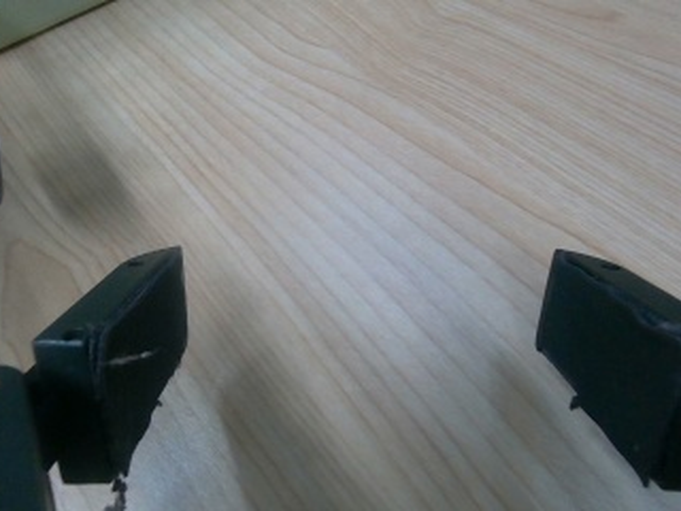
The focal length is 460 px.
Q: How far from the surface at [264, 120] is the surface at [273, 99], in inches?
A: 0.4 in
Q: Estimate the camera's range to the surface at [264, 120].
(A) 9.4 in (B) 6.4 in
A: B
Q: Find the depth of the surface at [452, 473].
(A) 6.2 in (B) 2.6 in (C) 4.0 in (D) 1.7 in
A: C
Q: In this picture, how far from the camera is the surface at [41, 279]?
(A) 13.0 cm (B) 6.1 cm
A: A
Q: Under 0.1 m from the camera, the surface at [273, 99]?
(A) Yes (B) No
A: B
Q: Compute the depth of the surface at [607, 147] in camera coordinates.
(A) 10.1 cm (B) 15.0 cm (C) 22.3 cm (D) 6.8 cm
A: B
